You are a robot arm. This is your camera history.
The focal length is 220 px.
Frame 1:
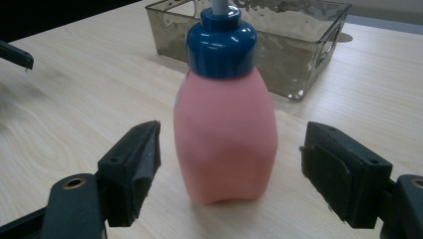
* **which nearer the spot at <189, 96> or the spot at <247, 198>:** the spot at <189, 96>
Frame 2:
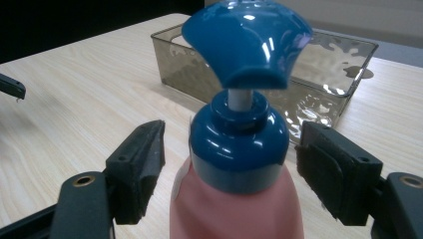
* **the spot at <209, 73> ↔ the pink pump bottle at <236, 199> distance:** 0.209 meters
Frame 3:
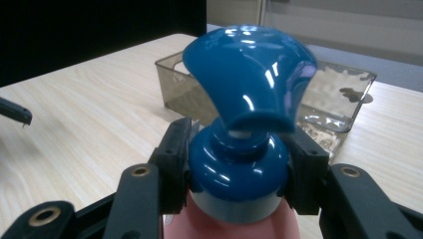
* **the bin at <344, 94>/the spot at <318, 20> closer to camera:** the bin at <344, 94>
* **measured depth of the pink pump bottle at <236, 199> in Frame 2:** 0.081 meters
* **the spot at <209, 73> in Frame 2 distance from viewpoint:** 0.270 meters
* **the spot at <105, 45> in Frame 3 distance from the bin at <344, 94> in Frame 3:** 1.044 meters
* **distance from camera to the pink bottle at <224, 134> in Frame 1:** 0.122 meters
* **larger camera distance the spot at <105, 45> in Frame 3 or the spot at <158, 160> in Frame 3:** the spot at <105, 45> in Frame 3
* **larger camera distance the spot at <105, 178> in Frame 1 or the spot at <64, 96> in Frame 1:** the spot at <64, 96> in Frame 1
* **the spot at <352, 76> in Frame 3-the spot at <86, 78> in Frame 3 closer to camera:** the spot at <352, 76> in Frame 3
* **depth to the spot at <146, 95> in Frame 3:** 0.395 meters
